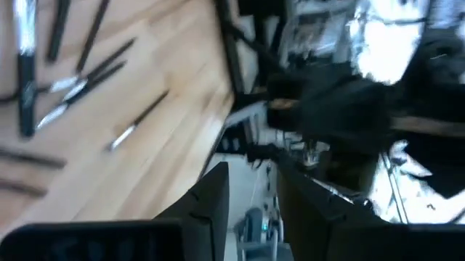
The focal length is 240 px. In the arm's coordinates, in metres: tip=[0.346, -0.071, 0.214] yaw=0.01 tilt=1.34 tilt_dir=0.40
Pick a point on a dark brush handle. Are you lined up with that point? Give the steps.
Dark brush handle: pixel (26, 59)
Going straight down, the gripper lands: left of the picture
Gap right in the picture ≈ 0.029 m
Gap up in the picture ≈ 0.082 m
Picture right, in the arm's axes = (cos(yaw), sin(yaw)) = (cos(0.01), sin(0.01)) = (1.000, 0.010)
Picture up, in the arm's axes = (-sin(yaw), cos(yaw)) = (-0.010, 1.000)
Move = gap right × picture right + gap up × picture up = 0.029 × (1.000, 0.010) + 0.082 × (-0.010, 1.000) = (0.028, 0.082) m
New position = tip + move = (0.346, -0.071) + (0.028, 0.082) = (0.374, 0.011) m
Length of the move = √(0.028² + 0.082²) = 0.087 m
Lined up (within 0.02 m)? 0.087 ≥ 0.02, so no
